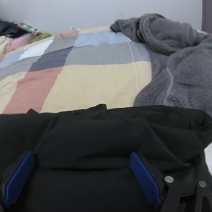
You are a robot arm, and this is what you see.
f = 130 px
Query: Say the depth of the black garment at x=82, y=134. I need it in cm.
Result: 12
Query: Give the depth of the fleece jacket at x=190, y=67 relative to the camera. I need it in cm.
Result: 26
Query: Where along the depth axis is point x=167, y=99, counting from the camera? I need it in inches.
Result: 10
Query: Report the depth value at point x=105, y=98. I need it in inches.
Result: 13
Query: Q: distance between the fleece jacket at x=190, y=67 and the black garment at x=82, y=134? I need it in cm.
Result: 29
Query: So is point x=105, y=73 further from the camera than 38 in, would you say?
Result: No
